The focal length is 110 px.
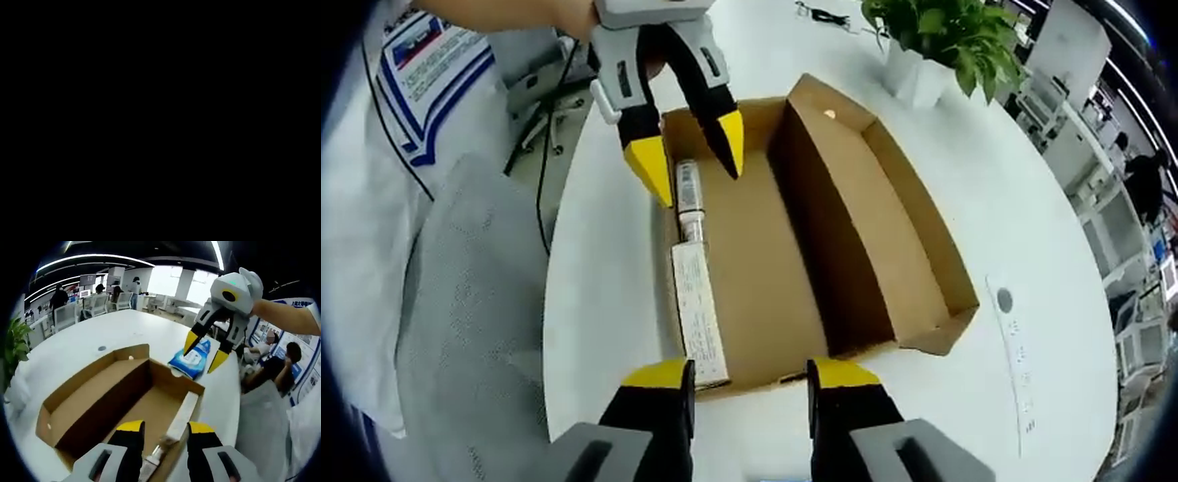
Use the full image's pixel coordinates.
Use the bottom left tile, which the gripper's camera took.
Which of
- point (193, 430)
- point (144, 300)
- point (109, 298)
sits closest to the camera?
point (193, 430)

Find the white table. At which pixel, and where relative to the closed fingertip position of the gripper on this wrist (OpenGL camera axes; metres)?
(90, 341), offset (-0.376, 0.209, -0.293)

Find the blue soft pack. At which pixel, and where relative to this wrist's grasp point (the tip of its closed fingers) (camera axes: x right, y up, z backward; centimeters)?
[190,357], offset (9.9, 11.0, -27.7)

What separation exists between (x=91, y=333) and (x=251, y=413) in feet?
2.79

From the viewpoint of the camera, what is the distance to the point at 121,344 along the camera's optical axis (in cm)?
44.1

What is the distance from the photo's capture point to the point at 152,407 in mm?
262

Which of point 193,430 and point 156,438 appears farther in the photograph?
point 156,438

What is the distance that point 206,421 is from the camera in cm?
26.0

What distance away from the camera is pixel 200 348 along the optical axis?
47.7 centimetres

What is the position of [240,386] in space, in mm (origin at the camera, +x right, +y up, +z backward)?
(352, -62, -411)

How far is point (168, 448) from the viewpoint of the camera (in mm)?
183

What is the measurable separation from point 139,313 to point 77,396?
98.0cm

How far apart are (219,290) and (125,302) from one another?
3.12 metres

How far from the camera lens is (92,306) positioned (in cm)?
150.4

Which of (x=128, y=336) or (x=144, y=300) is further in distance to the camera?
(x=144, y=300)

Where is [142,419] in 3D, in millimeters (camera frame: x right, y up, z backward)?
(-56, -110, -231)

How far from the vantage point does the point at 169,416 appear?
252 millimetres

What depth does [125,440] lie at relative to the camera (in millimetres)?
62

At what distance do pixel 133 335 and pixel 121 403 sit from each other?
1.383ft
